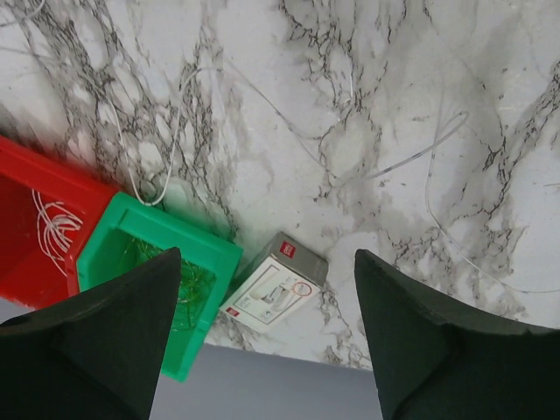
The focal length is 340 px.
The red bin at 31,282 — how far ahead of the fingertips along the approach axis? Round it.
Estimated 10 cm.

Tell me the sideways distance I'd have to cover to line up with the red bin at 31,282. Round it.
About 27 cm left.

